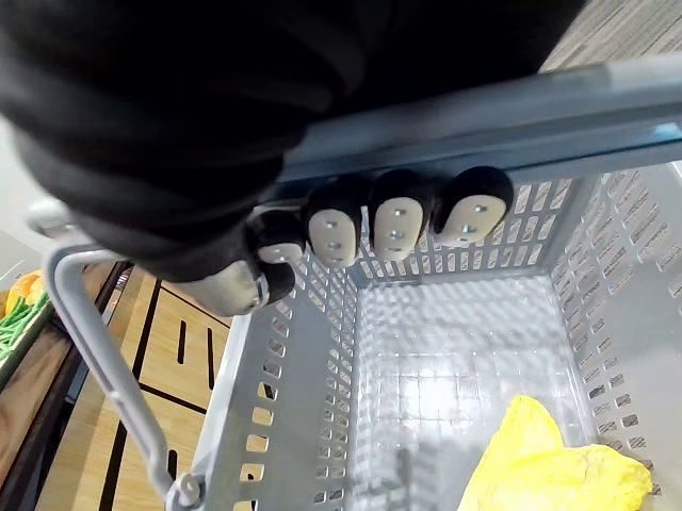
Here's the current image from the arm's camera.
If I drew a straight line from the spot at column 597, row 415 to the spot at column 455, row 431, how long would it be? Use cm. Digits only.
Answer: 10.6
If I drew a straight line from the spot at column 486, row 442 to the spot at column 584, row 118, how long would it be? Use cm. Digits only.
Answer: 27.4
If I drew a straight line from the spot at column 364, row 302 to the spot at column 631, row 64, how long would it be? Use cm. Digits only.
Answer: 31.9
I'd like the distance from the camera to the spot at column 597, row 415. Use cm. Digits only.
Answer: 24.4
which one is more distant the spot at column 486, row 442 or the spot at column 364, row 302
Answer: spot at column 364, row 302
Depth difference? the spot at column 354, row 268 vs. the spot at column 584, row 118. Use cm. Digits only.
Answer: 29.4
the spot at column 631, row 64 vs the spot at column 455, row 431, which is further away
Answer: spot at column 455, row 431
